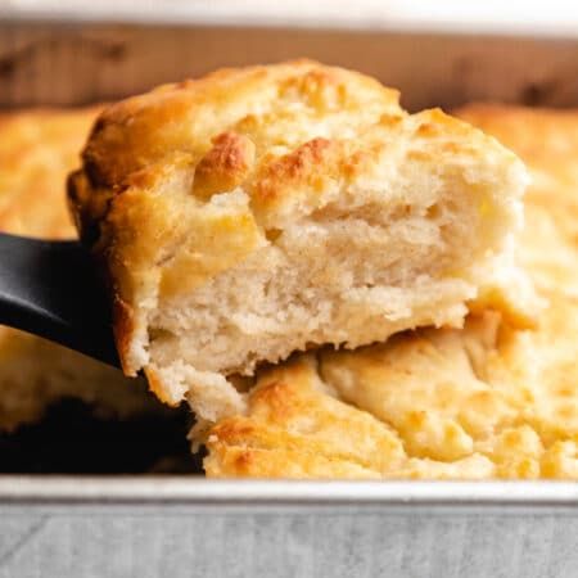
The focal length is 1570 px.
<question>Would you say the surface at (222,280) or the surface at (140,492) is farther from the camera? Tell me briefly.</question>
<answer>The more distant is the surface at (222,280).</answer>
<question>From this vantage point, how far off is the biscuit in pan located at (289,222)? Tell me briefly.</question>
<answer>It's about 273 millimeters away.</answer>
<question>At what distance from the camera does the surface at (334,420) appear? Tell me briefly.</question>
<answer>That's 272 millimeters.</answer>
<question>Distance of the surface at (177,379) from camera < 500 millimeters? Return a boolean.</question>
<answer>True</answer>
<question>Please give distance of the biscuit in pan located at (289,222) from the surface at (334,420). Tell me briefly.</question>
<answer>Around 35 millimeters, point to point.</answer>
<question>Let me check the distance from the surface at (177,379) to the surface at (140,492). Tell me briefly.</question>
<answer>It comes to 42 millimeters.</answer>
